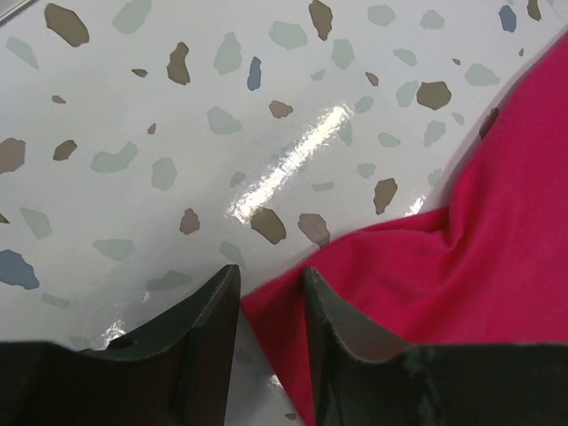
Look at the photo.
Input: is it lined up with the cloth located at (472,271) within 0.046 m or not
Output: no
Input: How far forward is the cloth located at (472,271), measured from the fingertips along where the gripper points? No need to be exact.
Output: Looks like 0.01 m.
